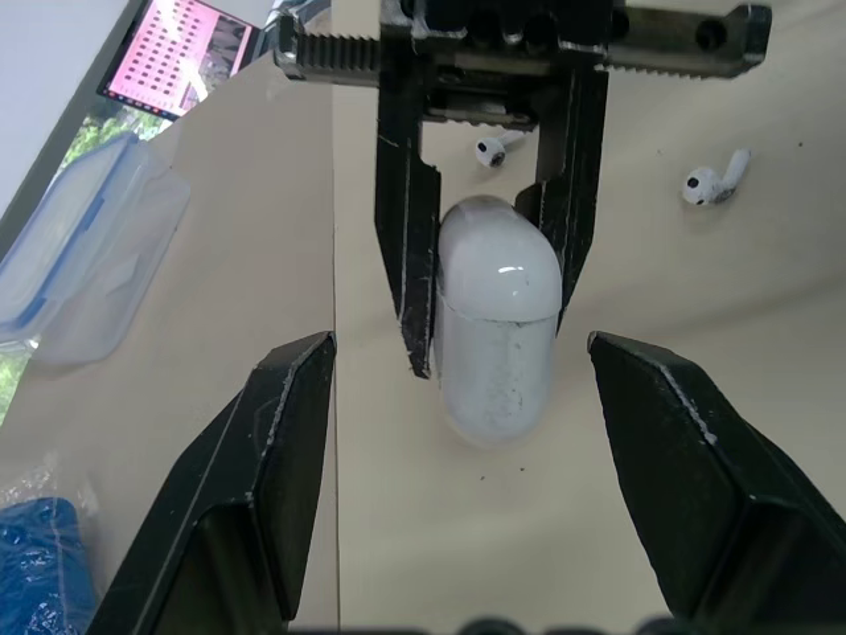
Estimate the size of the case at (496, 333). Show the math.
Actual span ~ 5.3 cm
Endpoints: (491, 444), (503, 201)
Span in pixels = sqrt((503 - 491)**2 + (444 - 201)**2) = 243 px
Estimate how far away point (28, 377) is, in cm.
48.0
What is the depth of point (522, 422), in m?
0.10
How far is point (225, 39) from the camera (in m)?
0.91
